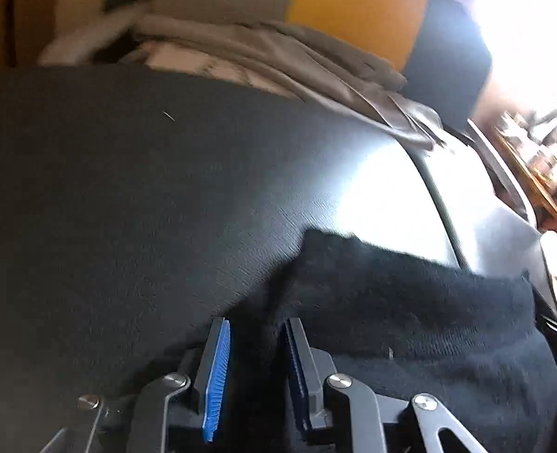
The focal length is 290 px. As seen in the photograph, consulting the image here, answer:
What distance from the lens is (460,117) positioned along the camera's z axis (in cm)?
83.5

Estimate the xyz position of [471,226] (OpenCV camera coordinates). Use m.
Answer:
(0.244, -0.005, 0.304)

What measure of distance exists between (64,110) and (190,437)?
272 mm

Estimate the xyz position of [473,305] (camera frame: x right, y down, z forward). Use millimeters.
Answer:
(159, 59, 186)

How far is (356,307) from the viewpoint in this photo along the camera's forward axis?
0.16 m

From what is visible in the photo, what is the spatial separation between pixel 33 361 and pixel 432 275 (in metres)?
0.25

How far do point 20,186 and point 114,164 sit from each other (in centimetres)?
7.2

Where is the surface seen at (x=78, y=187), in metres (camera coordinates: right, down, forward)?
(-0.128, -0.028, 0.152)

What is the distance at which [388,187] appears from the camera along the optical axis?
0.27m

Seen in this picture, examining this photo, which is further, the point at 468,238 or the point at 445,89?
the point at 445,89

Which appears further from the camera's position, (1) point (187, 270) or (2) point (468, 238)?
(2) point (468, 238)

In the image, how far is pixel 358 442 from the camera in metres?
0.05

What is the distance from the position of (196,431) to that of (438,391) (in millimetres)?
150

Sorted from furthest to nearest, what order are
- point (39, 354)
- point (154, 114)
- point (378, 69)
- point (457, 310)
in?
1. point (378, 69)
2. point (154, 114)
3. point (457, 310)
4. point (39, 354)

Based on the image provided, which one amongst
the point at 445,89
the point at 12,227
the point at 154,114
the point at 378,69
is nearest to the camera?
the point at 12,227

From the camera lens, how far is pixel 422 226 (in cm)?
25.3

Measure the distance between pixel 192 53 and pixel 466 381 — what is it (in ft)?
2.17

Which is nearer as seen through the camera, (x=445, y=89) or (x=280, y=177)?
(x=280, y=177)

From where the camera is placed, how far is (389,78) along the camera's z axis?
0.71 metres

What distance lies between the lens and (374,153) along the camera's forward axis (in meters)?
0.31

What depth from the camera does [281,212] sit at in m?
0.20

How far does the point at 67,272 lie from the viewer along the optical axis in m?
0.12

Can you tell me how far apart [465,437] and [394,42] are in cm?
92.1
